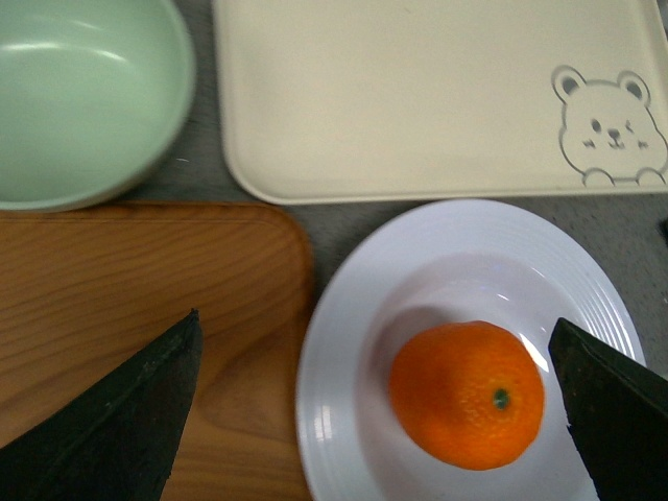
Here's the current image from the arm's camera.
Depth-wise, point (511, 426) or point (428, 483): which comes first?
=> point (511, 426)
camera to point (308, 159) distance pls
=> 0.255 metres
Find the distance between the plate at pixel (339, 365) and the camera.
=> 0.210 metres
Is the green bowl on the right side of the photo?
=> No, it's at the top left.
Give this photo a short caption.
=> An orange fruit on a white plate
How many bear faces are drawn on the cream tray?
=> There is one bear face on the tray.
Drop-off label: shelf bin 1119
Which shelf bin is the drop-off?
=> Bin 1119
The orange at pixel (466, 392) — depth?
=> 0.180 metres
